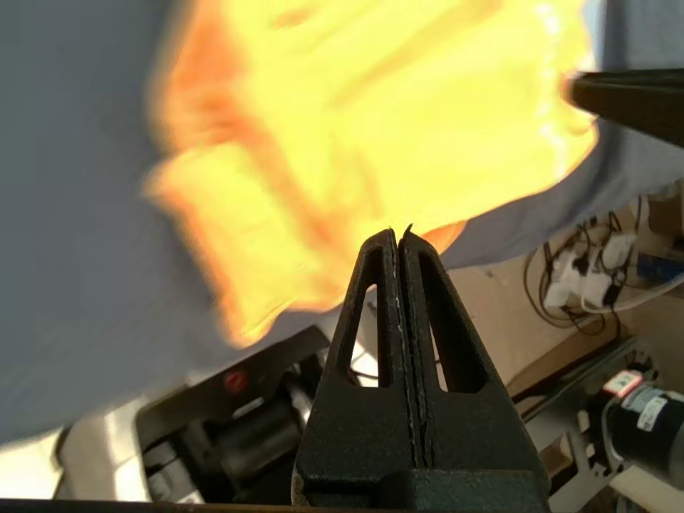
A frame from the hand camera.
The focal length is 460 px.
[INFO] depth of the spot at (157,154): 229 mm
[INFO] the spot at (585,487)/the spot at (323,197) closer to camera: The spot at (323,197)
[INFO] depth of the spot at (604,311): 1180 mm
